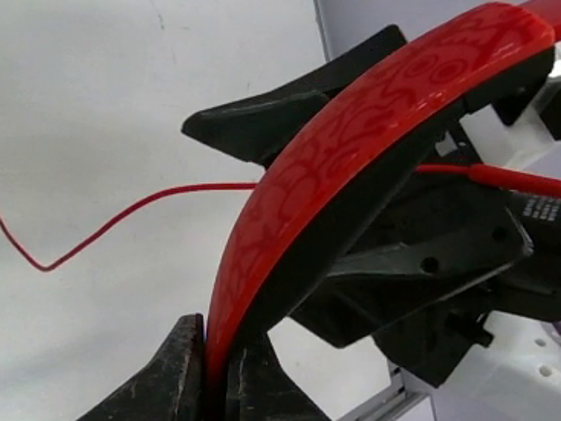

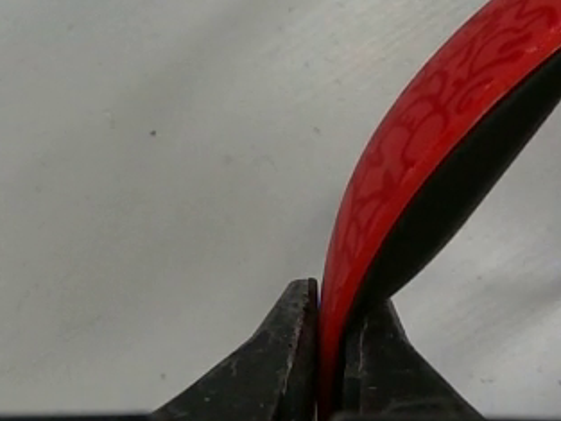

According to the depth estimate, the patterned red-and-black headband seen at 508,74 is 93 millimeters from the camera.
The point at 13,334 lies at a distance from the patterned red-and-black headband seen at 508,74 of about 295 millimeters.
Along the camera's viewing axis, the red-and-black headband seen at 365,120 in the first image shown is 100 millimeters out.
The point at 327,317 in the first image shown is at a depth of 286 millimeters.
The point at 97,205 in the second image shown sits 323 millimeters from the camera.
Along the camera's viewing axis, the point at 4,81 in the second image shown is 320 millimeters out.
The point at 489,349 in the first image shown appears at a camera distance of 386 millimeters.
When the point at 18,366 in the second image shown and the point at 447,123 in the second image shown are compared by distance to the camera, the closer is the point at 447,123 in the second image shown.
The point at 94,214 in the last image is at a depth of 323 millimeters.
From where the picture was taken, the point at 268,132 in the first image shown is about 301 millimeters away.
